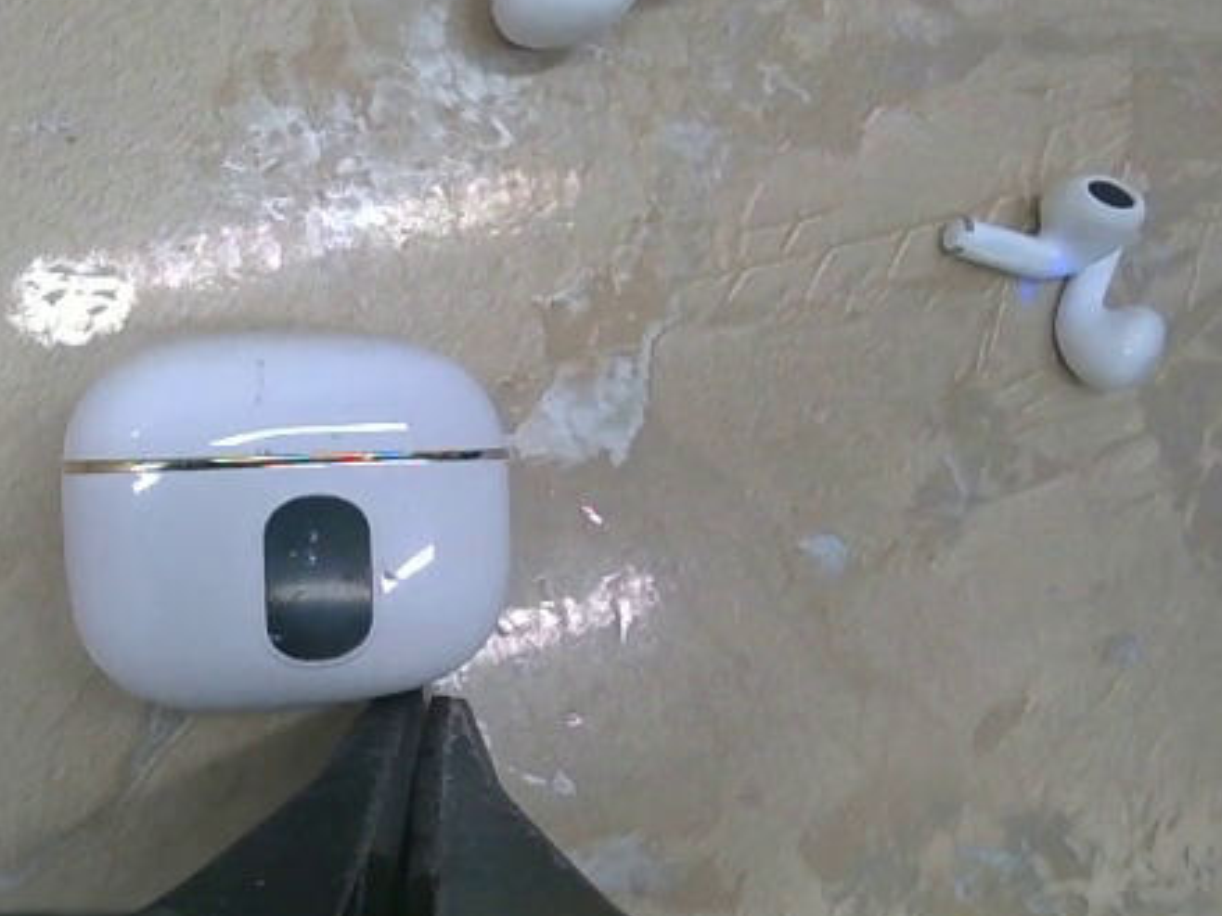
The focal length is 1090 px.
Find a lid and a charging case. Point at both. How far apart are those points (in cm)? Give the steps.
Lid: pixel (215, 396), depth ≈ 12.0 cm
Charging case: pixel (288, 499), depth ≈ 12.1 cm
Offset across the image ≈ 1.4 cm
Depth offset = 12.1 − 12.0 = 0.1 cm
Distance = √(offset across the image² + depth offset²) = √(1.4² + 0.1²) = 1.4 cm
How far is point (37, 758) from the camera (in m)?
0.136
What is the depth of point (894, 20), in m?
0.173
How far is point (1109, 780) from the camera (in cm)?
20.1
